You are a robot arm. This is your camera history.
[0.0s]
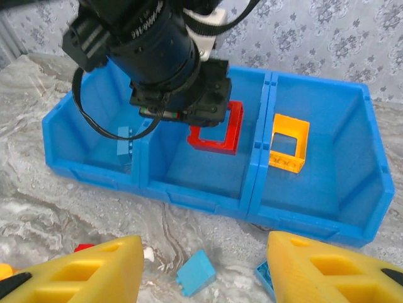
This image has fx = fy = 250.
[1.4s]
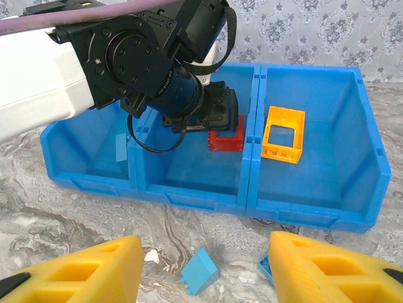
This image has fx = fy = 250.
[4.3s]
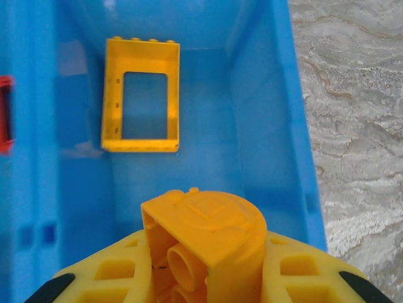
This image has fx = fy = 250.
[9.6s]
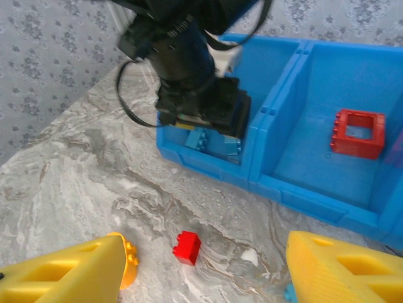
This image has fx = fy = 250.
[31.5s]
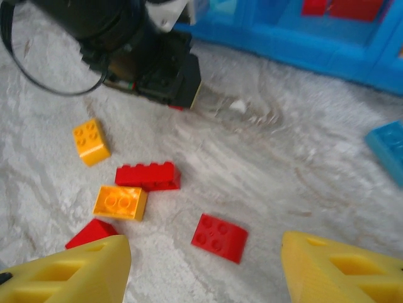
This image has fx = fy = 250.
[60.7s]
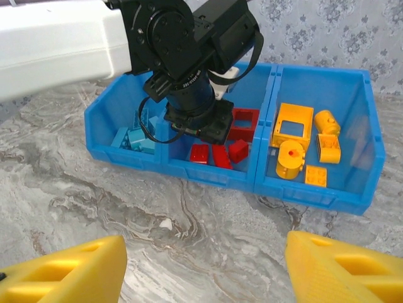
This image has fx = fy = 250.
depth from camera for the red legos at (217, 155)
43.9 centimeters
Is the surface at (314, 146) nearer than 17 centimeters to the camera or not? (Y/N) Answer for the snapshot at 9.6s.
N
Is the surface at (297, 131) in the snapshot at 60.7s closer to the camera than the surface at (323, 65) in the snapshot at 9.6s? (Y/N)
N
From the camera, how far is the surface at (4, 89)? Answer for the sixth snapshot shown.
16.5 centimeters
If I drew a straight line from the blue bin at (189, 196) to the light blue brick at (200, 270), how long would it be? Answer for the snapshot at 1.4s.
9.4 centimeters
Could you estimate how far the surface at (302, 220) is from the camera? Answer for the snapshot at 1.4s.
31.8 centimeters
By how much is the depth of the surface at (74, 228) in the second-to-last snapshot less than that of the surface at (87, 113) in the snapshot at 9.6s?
28.8 centimeters
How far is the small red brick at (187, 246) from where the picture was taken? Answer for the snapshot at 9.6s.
29.3 centimeters
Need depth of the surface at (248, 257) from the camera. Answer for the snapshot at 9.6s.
30.2 centimeters
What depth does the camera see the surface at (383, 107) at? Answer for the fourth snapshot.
37.4 centimeters
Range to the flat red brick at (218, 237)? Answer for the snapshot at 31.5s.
22.9 centimeters
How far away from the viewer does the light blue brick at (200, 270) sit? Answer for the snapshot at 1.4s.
29.1 centimeters
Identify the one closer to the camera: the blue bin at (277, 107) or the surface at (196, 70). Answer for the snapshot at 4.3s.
the blue bin at (277, 107)
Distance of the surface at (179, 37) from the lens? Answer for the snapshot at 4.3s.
23.5 centimeters
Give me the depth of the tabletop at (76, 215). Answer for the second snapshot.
39.5 centimeters
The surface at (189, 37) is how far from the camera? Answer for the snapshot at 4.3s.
23.8 centimeters
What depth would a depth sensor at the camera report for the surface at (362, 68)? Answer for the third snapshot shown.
28.3 centimeters
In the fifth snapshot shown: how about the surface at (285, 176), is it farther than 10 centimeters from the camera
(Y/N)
Y
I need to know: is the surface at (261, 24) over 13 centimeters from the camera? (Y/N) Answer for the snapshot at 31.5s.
Y
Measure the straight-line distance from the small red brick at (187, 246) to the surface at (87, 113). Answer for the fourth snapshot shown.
41.4 centimeters
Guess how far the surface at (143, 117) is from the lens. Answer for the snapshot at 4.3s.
24.3 centimeters
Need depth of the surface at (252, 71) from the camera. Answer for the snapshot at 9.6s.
44.8 centimeters
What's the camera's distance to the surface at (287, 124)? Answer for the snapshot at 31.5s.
29.2 centimeters
